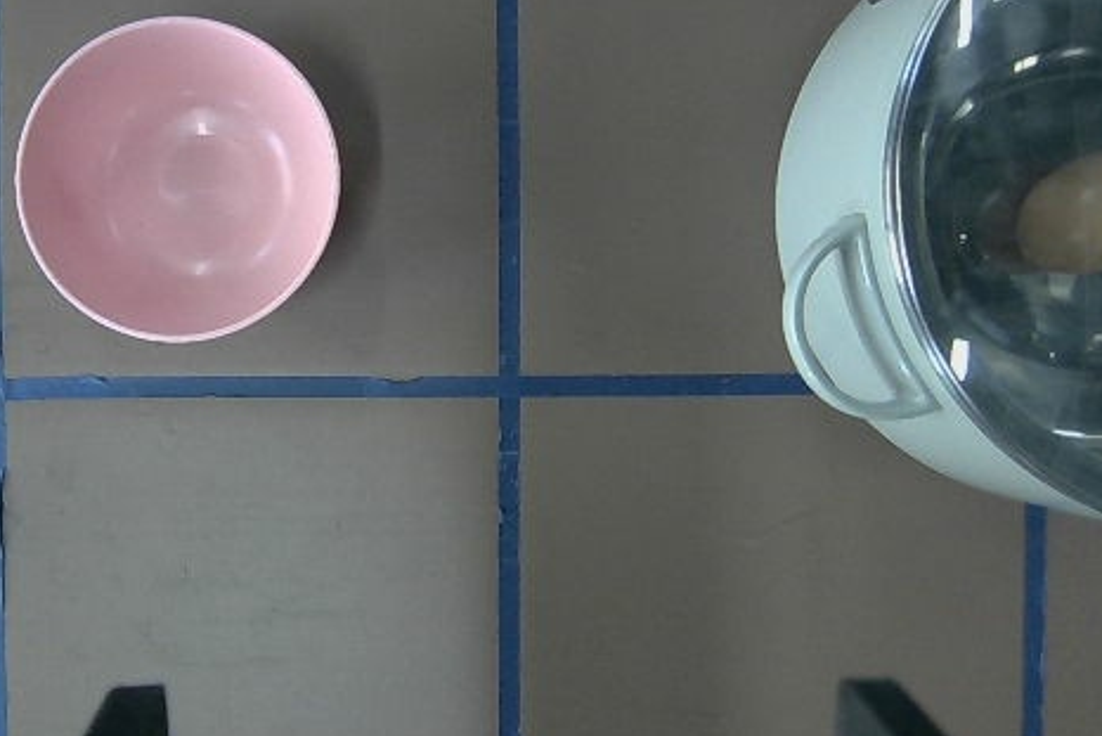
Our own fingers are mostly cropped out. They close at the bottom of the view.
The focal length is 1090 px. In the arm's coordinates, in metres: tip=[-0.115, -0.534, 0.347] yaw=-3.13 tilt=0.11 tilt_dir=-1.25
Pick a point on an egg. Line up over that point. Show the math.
Egg: at (1091, 216)
Where the gripper would land: (463, 437)
Offset right in the image ~ 0.255 m
Offset up in the image ~ 0.094 m
Image right, in the arm's axes = (cos(yaw), sin(yaw)) = (cos(-3.13), sin(-3.13)) = (-1.000, -0.012)
Image up, in the arm's axes = (-sin(yaw), cos(yaw)) = (0.012, -1.000)
Move = offset right * image right + offset up * image up = 0.255 * (-1.000, -0.012) + 0.094 * (0.012, -1.000) = (-0.254, -0.097) m
Goal = tip + move = (-0.115, -0.534) + (-0.254, -0.097) = (-0.369, -0.631) m
Length of the move = sqrt((-0.254)**2 + (-0.097)**2) = 0.272 m
Lined up to begin with (within 0.02 m)? 0.272 >= 0.02, so no
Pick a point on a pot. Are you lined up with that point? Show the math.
Pot: at (968, 169)
Where the gripper would land: (463, 437)
Offset right in the image ~ 0.208 m
Offset up in the image ~ 0.115 m
Image right, in the arm's axes = (cos(yaw), sin(yaw)) = (cos(-3.13), sin(-3.13)) = (-1.000, -0.012)
Image up, in the arm's axes = (-sin(yaw), cos(yaw)) = (0.012, -1.000)
Move = offset right * image right + offset up * image up = 0.208 * (-1.000, -0.012) + 0.115 * (0.012, -1.000) = (-0.207, -0.117) m
Goal = tip + move = (-0.115, -0.534) + (-0.207, -0.117) = (-0.322, -0.651) m
Length of the move = sqrt((-0.207)**2 + (-0.117)**2) = 0.238 m
Lined up (within 0.02 m)? 0.238 >= 0.02, so no
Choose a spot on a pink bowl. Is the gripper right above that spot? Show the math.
Pink bowl: at (176, 159)
Where the gripper would land: (463, 437)
Offset right in the image ~ -0.131 m
Offset up in the image ~ 0.130 m
Image right, in the arm's axes = (cos(yaw), sin(yaw)) = (cos(-3.13), sin(-3.13)) = (-1.000, -0.012)
Image up, in the arm's axes = (-sin(yaw), cos(yaw)) = (0.012, -1.000)
Move = offset right * image right + offset up * image up = -0.131 * (-1.000, -0.012) + 0.130 * (0.012, -1.000) = (0.133, -0.128) m
Goal = tip + move = (-0.115, -0.534) + (0.133, -0.128) = (0.018, -0.662) m
Length of the move = sqrt(0.133**2 + (-0.128)**2) = 0.185 m
Lined up (within 0.02 m)? 0.185 >= 0.02, so no
